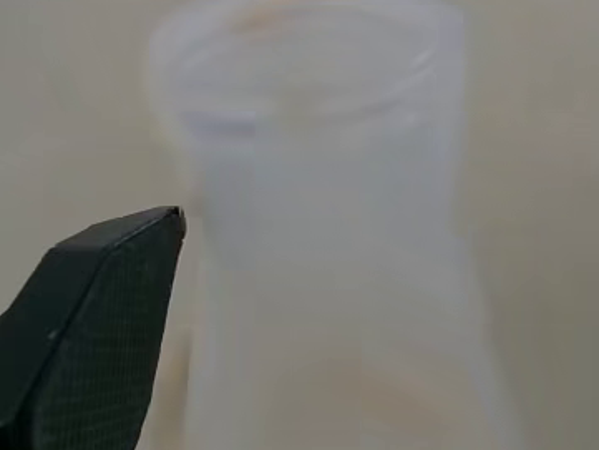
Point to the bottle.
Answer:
(329, 341)

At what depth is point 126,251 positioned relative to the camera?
79mm

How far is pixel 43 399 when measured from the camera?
0.199 ft

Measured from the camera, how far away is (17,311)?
67 mm

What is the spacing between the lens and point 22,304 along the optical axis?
0.07 metres

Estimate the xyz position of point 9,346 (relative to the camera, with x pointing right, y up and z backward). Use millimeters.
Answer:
(-27, -11, -63)

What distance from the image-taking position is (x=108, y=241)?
0.257 feet

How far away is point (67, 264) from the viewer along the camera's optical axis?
73mm

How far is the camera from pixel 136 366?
0.08 m

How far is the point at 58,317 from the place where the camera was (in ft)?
0.21
